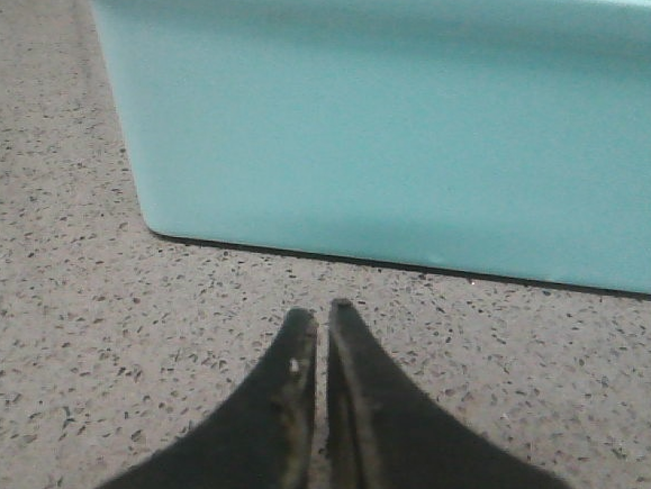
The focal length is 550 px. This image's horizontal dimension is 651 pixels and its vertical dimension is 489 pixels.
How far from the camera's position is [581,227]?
0.594ft

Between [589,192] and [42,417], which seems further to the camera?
[589,192]

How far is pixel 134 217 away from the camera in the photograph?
0.219 metres

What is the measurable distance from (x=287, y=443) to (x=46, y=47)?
14.55 inches

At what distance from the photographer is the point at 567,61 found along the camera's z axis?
0.146 metres

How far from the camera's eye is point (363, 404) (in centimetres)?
7.6

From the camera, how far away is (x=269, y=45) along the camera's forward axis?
0.492 ft

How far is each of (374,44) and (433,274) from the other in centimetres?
9.2

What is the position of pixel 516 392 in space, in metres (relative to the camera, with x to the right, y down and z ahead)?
(0.057, 0.044, 0.169)

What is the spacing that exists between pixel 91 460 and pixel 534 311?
0.474 ft

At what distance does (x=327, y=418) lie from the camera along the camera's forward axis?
11.1 centimetres

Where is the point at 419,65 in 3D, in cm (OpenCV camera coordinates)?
(2.6, -4.9, 15.0)

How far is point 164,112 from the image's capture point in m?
0.167

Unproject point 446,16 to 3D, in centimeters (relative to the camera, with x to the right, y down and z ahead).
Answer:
(3.1, -5.9, 14.1)

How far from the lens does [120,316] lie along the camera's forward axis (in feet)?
0.584

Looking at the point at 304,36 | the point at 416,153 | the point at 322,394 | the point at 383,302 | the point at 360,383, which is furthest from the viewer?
the point at 383,302

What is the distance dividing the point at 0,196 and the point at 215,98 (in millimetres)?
117

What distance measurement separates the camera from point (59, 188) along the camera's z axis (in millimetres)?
230

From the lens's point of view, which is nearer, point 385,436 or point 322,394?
point 385,436

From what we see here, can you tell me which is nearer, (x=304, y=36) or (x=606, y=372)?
(x=304, y=36)

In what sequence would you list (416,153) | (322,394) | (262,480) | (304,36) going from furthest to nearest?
(416,153) > (304,36) > (322,394) > (262,480)

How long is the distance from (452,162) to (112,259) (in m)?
0.122

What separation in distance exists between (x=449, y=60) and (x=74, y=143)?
0.619 ft
